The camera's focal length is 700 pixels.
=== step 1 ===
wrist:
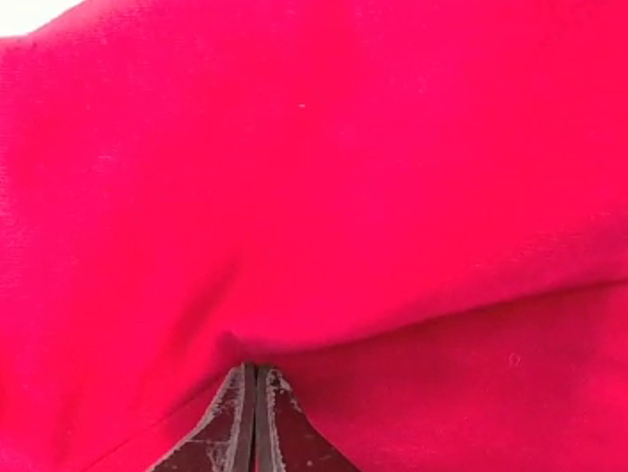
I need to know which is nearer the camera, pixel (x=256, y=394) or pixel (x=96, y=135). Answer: pixel (x=256, y=394)
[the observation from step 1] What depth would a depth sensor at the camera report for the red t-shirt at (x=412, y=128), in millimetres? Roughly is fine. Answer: 140 millimetres
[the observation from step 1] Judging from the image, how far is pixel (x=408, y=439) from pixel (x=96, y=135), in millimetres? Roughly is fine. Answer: 95 millimetres
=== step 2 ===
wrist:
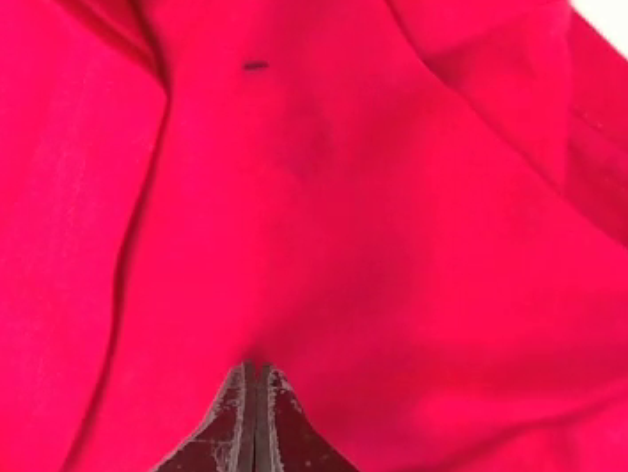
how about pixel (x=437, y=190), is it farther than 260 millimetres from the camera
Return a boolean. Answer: false
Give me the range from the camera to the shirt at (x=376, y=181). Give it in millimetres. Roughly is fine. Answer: 148 millimetres
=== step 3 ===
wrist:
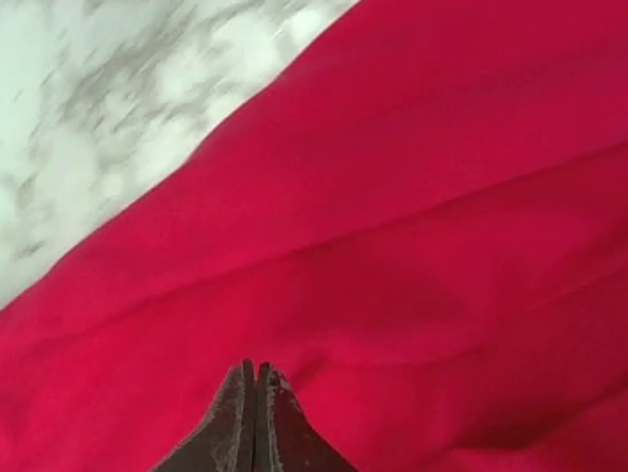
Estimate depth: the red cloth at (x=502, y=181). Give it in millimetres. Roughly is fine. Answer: 178 millimetres
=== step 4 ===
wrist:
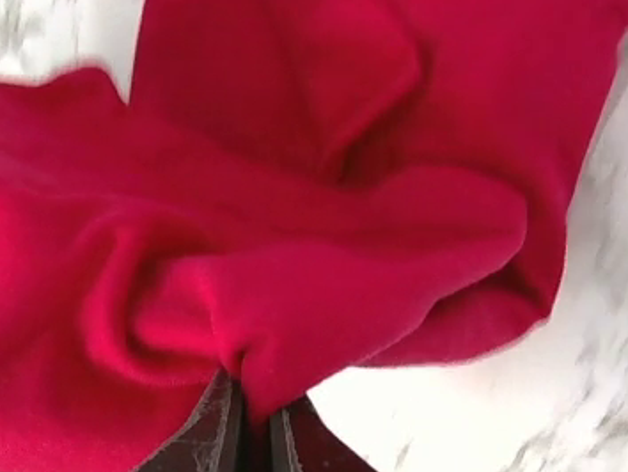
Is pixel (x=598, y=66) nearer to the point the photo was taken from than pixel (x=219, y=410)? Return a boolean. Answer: false
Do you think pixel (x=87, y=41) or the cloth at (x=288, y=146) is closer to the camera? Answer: the cloth at (x=288, y=146)
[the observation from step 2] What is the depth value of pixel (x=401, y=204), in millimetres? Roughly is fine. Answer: 149 millimetres
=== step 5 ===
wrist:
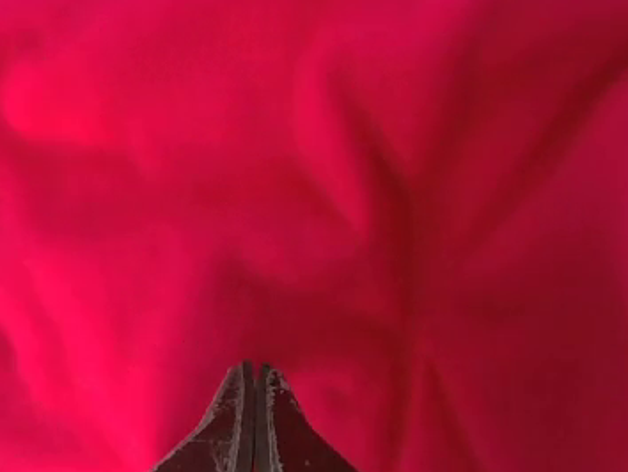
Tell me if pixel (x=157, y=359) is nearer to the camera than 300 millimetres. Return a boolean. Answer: true
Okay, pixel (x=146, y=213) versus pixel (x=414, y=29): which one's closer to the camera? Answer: pixel (x=414, y=29)
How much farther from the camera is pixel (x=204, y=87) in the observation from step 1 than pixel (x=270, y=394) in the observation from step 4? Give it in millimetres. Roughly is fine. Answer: 25 millimetres
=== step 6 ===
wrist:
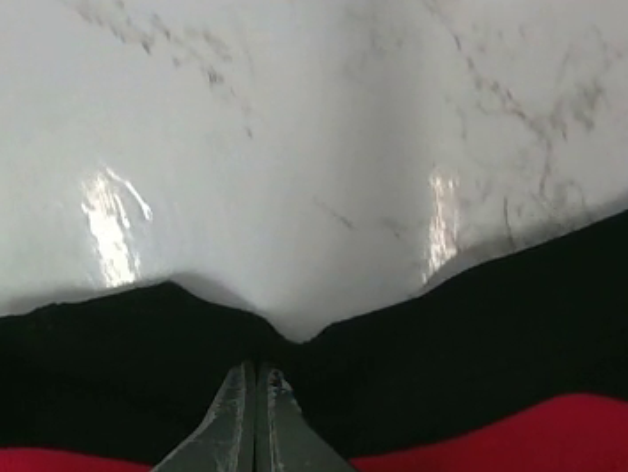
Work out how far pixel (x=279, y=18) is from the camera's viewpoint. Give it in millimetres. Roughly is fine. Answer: 133 millimetres
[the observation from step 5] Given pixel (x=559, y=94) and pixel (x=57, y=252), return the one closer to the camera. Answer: pixel (x=559, y=94)
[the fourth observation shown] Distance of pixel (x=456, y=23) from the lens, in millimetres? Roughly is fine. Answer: 242 millimetres
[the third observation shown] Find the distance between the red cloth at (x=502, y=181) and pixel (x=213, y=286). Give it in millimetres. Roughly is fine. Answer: 85 millimetres
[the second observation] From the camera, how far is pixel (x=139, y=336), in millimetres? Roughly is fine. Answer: 154 millimetres
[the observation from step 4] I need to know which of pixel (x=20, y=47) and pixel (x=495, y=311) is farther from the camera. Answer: pixel (x=20, y=47)
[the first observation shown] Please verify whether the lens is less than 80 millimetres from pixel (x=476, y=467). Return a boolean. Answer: false
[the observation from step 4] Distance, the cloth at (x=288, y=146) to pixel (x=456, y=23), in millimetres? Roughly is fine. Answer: 72 millimetres
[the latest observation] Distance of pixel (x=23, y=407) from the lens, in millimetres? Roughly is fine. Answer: 147 millimetres
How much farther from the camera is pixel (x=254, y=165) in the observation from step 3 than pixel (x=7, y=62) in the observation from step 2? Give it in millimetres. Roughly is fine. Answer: 29 millimetres
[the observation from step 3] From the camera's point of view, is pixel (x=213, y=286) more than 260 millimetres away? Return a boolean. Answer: false
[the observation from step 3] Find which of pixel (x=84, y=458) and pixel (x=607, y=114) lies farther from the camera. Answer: pixel (x=84, y=458)
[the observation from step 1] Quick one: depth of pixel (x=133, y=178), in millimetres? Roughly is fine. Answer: 153 millimetres
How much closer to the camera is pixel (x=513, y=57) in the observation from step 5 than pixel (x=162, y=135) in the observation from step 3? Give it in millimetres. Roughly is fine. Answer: 82 millimetres
